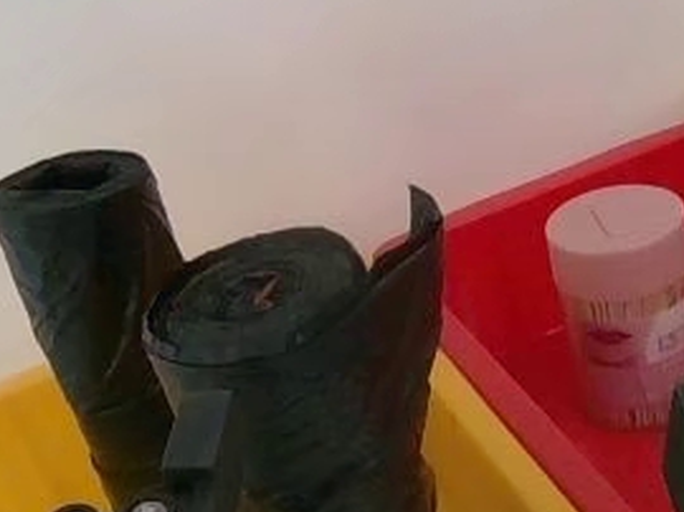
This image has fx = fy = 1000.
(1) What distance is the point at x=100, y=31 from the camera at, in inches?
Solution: 16.2 inches
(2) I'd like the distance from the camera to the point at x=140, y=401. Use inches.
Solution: 12.0 inches
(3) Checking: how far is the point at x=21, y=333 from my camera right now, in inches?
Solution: 17.3 inches
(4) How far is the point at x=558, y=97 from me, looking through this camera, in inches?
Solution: 19.7 inches
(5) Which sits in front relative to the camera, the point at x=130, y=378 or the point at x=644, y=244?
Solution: the point at x=130, y=378
